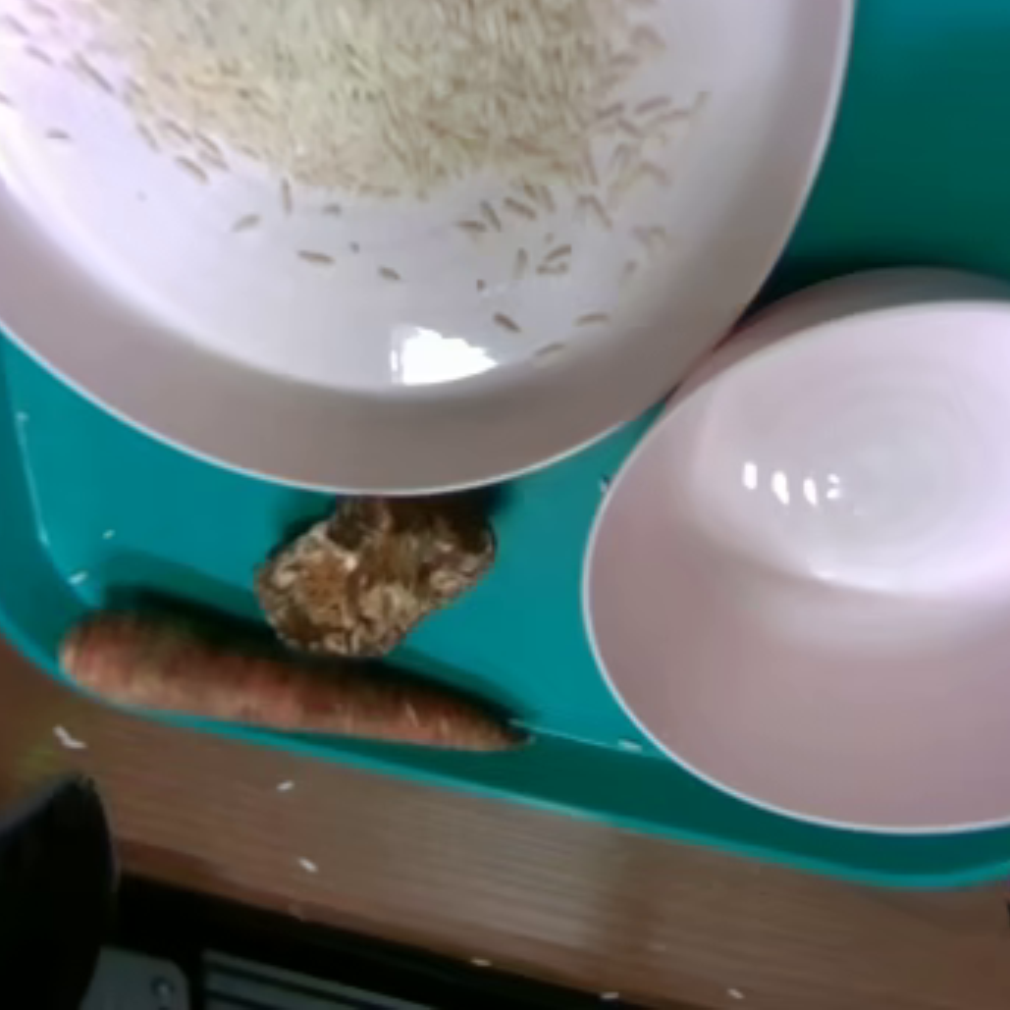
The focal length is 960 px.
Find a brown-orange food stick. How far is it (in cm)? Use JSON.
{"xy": [148, 658], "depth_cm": 25.9}
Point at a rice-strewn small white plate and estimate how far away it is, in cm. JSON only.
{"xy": [404, 366], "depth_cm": 21.5}
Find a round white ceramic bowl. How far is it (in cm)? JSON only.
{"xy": [946, 552], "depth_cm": 21.9}
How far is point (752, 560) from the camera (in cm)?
22.5
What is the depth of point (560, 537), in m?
0.237
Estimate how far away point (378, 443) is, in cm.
21.5
